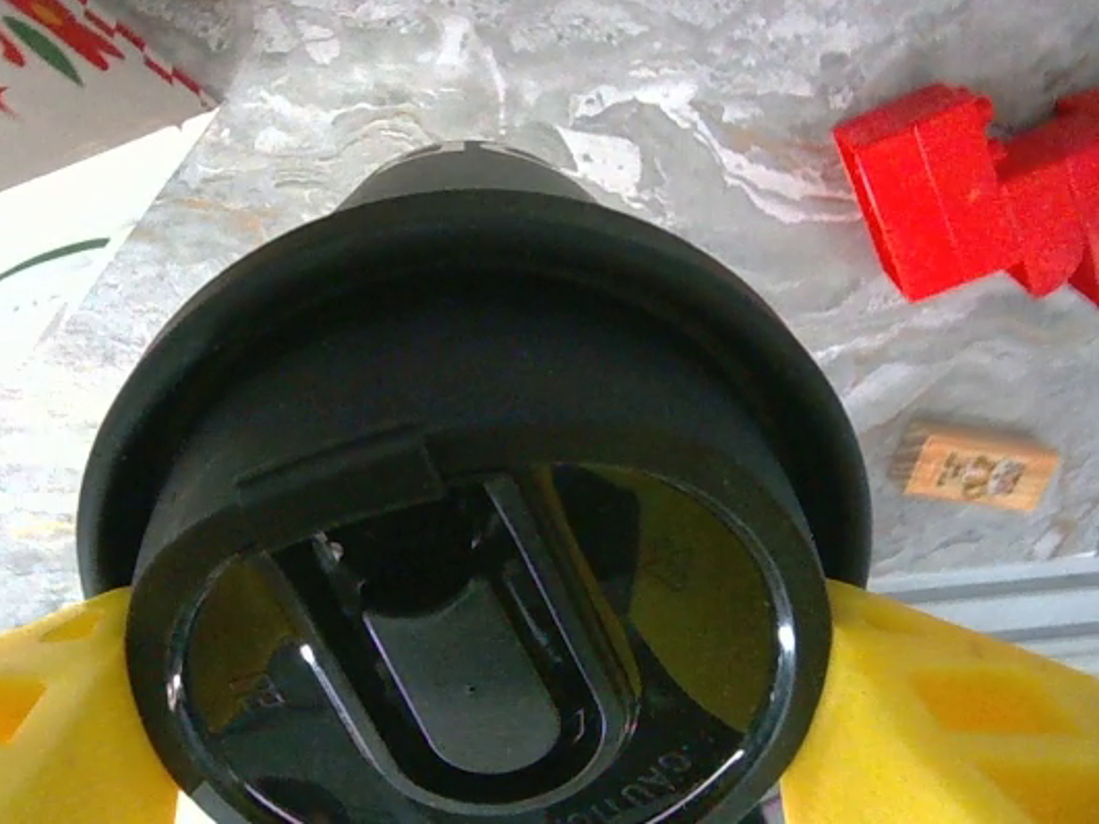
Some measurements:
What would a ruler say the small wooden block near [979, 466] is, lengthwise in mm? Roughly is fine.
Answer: Approx. 66 mm.
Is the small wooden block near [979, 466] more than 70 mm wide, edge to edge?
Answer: No.
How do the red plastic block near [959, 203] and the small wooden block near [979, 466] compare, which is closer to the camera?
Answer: The red plastic block.
